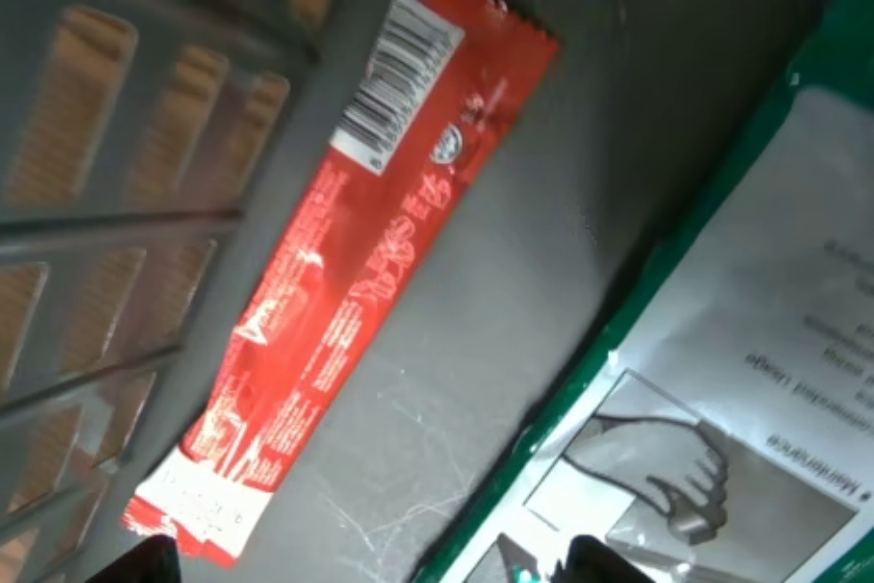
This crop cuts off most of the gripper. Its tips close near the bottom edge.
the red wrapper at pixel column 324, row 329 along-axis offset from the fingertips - 2.3 in
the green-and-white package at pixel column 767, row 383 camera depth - 4.8 in
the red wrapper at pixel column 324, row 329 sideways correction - 0.3 in to the left
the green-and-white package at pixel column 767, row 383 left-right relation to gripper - right
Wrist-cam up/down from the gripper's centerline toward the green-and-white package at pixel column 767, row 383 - up
